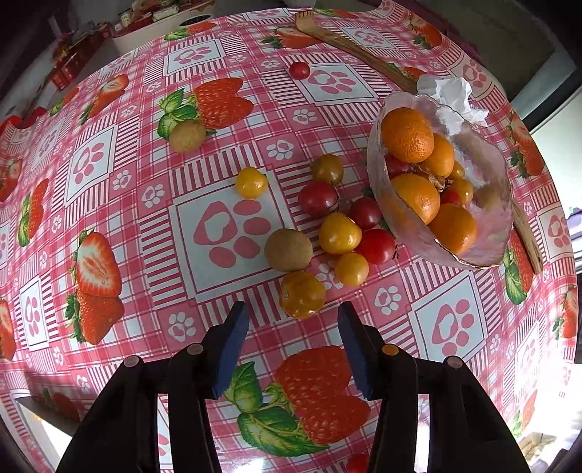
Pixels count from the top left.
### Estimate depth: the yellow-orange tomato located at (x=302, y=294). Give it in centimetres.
10.8 cm

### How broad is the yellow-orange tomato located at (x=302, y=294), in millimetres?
24 mm

